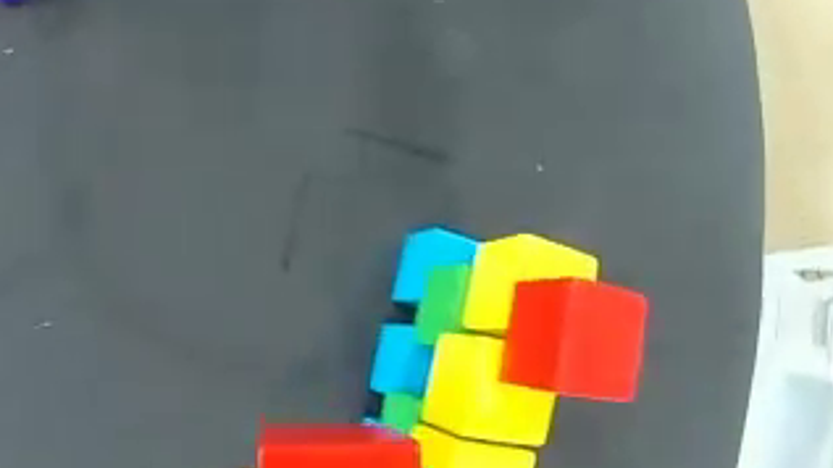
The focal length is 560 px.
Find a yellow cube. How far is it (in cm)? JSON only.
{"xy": [471, 400], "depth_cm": 15.5}
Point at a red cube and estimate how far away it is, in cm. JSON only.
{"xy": [576, 329], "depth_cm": 13.1}
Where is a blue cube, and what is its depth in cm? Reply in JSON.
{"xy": [434, 245], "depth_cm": 22.3}
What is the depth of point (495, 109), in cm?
26.5
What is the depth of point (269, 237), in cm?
22.8
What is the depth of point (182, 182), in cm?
21.8
